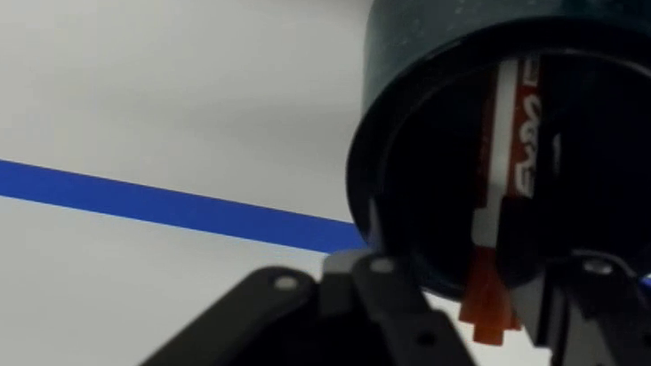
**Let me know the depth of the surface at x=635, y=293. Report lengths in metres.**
About 0.120 metres

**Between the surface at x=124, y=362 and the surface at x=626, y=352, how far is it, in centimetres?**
About 36.4 centimetres

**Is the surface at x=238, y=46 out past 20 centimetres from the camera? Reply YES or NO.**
YES

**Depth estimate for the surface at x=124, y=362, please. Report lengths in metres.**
About 0.406 metres

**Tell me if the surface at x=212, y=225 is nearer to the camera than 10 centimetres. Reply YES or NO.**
NO

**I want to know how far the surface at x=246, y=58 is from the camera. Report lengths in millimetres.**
About 259 millimetres

